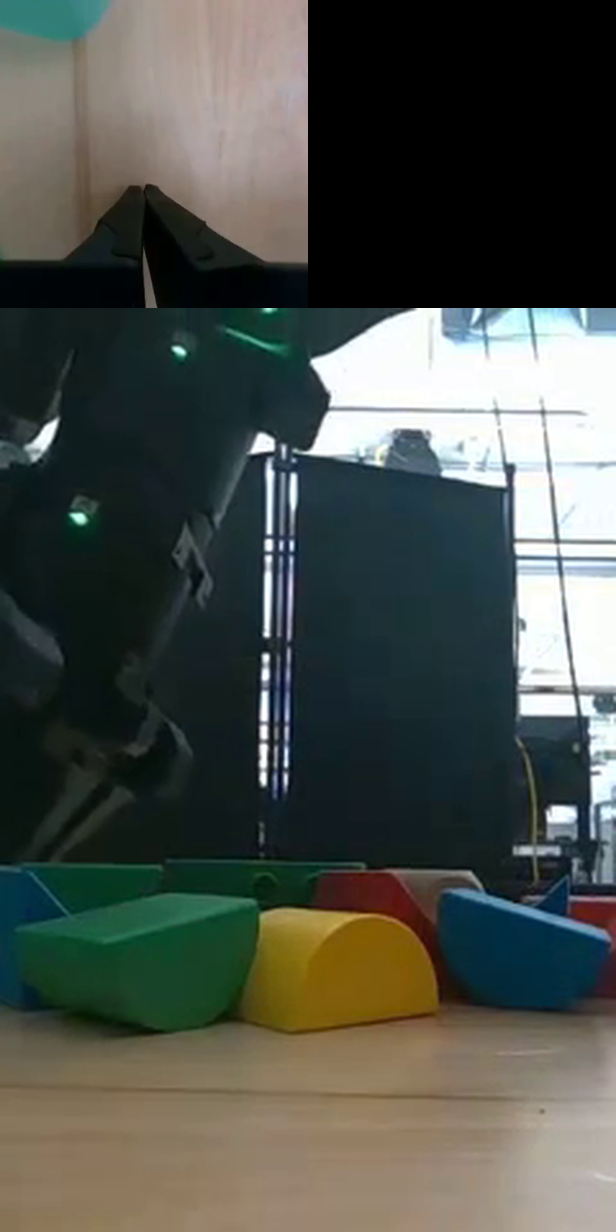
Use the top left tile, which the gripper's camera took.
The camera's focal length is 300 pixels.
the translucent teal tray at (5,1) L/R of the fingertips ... left
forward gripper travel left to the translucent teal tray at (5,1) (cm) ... 1.9
